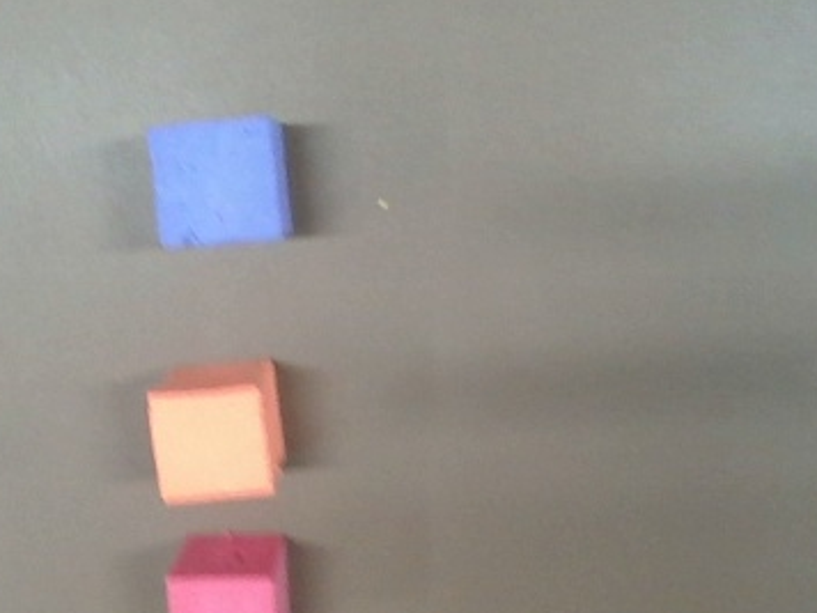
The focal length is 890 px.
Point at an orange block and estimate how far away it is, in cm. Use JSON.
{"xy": [212, 430], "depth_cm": 46.4}
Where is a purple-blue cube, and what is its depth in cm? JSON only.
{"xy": [221, 182], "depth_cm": 43.6}
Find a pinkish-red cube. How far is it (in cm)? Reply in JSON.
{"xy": [230, 607], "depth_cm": 49.5}
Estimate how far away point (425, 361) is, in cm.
51.5
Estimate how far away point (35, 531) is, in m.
0.552
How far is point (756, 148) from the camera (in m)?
0.477
